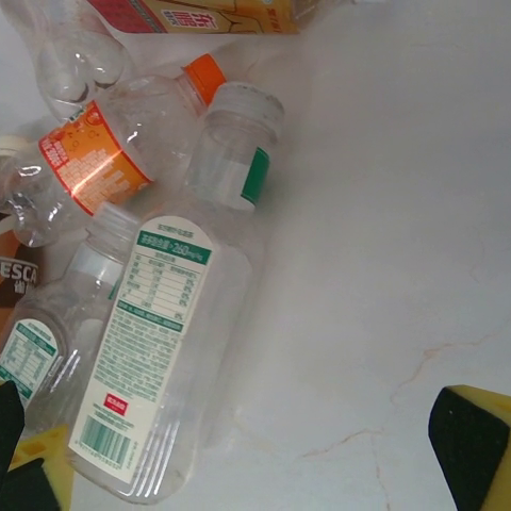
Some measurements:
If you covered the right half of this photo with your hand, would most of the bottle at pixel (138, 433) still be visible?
Yes.
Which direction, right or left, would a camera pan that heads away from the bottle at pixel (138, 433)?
Right.
